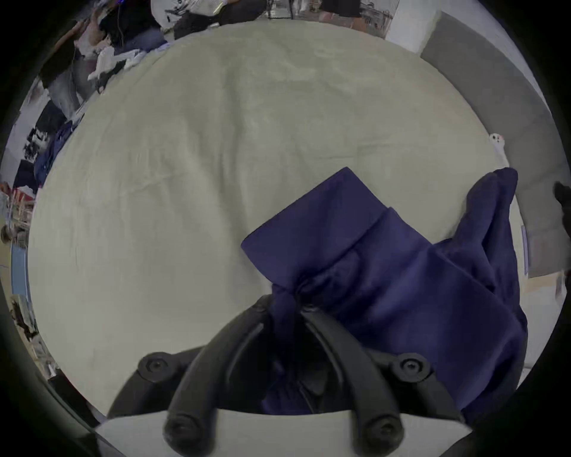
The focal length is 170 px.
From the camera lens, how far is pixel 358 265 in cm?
11.2

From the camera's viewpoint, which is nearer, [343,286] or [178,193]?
[343,286]

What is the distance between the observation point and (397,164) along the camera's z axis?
14.9 centimetres

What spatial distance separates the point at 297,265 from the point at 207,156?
0.419 ft

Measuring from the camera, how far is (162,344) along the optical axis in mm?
99

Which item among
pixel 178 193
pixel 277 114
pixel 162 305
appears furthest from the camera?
pixel 277 114

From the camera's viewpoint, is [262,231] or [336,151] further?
[336,151]

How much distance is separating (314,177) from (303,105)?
10.2cm

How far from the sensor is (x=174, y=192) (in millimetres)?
130

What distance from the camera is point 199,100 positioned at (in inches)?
6.37

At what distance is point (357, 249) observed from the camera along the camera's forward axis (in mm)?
114

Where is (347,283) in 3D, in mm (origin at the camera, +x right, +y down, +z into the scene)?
(43, 39, 110)

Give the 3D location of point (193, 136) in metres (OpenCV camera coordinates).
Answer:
(-0.098, -0.099, 0.146)

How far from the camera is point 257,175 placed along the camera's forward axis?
0.137 meters

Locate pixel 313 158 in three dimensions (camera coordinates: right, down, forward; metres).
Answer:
(0.025, -0.064, 0.143)

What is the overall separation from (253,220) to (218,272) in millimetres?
48

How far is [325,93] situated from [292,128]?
3.55 inches

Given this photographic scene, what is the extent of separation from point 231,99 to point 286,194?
149mm

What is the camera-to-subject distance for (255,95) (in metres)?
0.164

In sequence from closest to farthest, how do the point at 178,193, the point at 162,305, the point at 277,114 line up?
1. the point at 162,305
2. the point at 178,193
3. the point at 277,114

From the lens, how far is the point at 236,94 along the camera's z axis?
16.4 cm

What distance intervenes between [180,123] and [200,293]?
0.190 m

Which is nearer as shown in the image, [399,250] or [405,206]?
[399,250]
